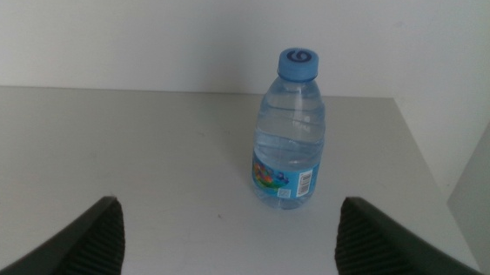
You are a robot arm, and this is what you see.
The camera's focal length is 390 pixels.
For the cap at x=297, y=70, is its width over 20 millimetres? Reply YES or NO. YES
Next, the distance between the cap at x=297, y=70 and the bottle label at x=290, y=184. 113 millimetres
